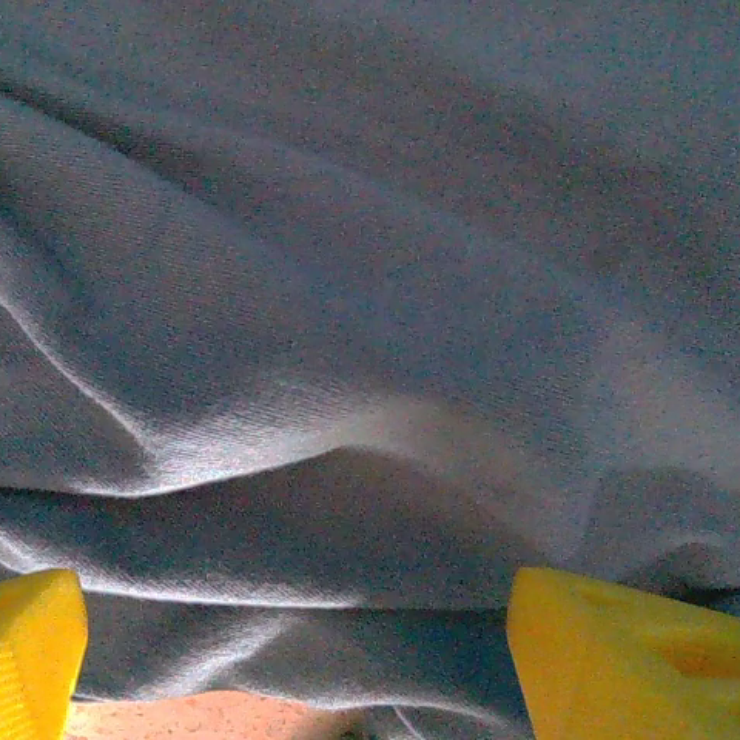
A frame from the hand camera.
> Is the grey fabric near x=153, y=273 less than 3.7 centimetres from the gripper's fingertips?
no
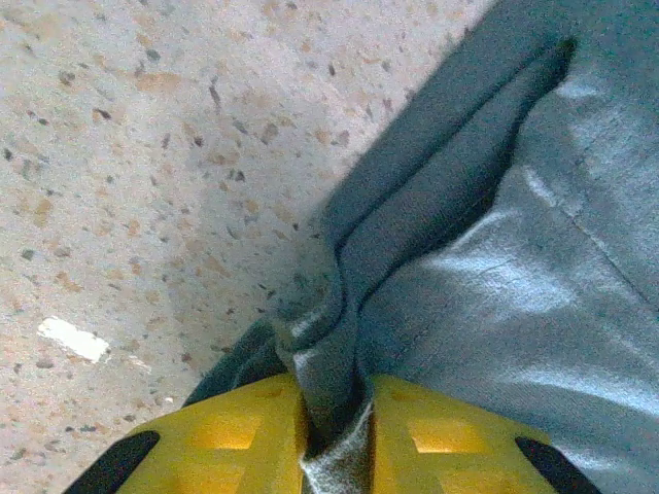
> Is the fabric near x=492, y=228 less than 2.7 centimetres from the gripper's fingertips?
no
